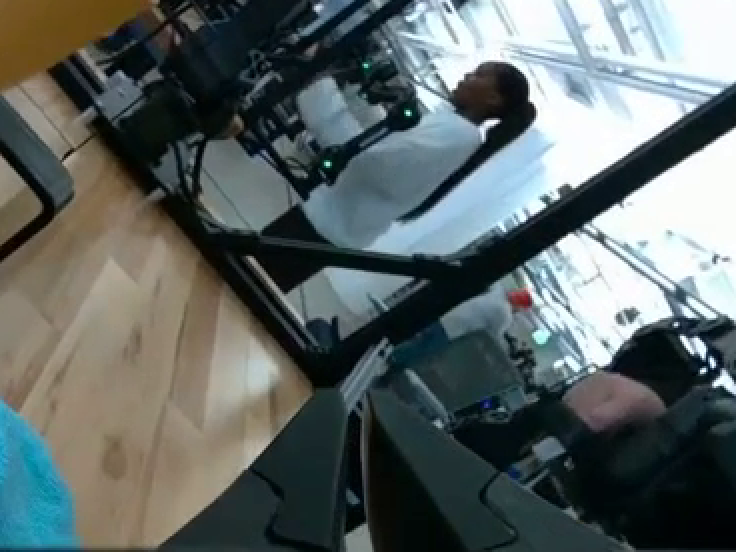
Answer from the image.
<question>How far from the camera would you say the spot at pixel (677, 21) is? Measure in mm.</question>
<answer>About 3790 mm.</answer>
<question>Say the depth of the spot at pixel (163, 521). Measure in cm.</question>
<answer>About 37.4 cm.</answer>
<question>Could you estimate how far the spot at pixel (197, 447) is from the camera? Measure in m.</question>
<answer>About 0.467 m.</answer>
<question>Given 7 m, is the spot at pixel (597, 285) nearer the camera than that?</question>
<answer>Yes.</answer>
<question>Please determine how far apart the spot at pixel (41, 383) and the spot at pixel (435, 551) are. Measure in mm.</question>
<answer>About 342 mm.</answer>
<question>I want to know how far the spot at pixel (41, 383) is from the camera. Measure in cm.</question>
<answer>About 34.9 cm.</answer>
